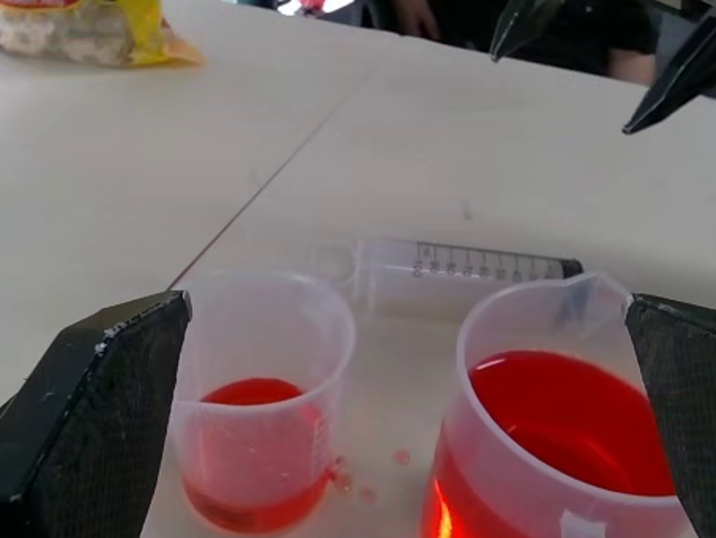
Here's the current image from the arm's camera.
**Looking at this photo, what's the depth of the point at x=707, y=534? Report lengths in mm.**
About 80 millimetres.

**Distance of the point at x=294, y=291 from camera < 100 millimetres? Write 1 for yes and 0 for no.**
0

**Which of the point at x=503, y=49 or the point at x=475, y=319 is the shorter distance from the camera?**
The point at x=475, y=319.

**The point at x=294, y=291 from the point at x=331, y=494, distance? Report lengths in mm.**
About 93 millimetres.

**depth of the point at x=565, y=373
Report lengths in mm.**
About 245 millimetres.

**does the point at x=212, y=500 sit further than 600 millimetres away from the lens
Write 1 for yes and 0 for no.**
0

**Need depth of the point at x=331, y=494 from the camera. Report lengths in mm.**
About 271 millimetres.

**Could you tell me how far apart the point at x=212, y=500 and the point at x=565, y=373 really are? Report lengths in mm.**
About 147 millimetres.

